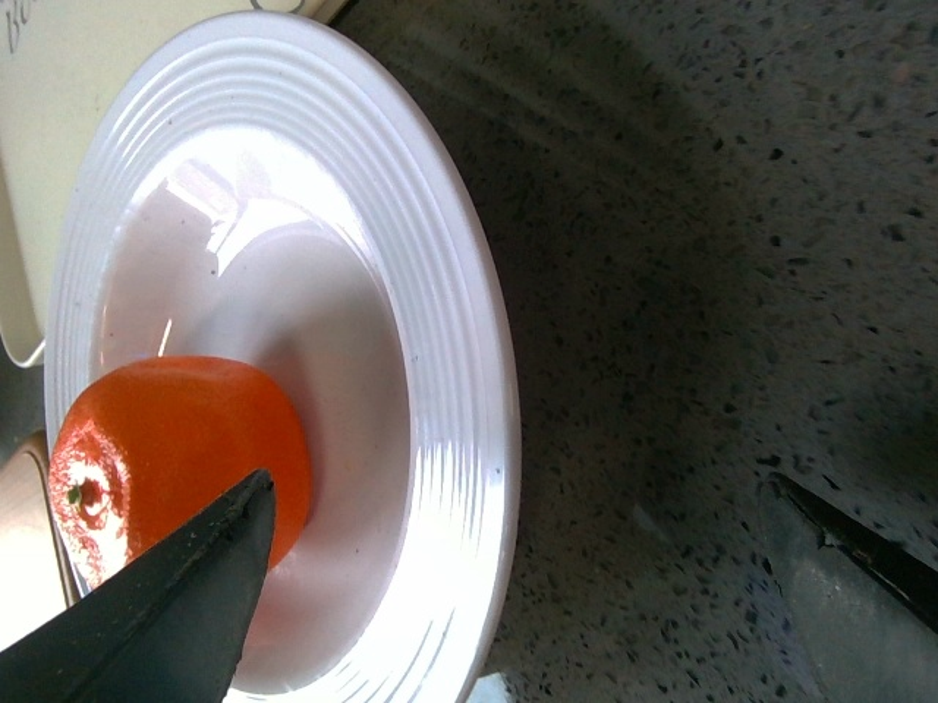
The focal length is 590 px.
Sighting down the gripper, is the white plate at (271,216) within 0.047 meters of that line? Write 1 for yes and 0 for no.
0

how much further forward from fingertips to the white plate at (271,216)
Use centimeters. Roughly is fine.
Around 11 centimeters to go.

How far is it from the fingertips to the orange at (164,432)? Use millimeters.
Around 94 millimeters, I'd say.

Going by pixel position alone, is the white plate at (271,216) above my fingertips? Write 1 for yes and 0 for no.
1.

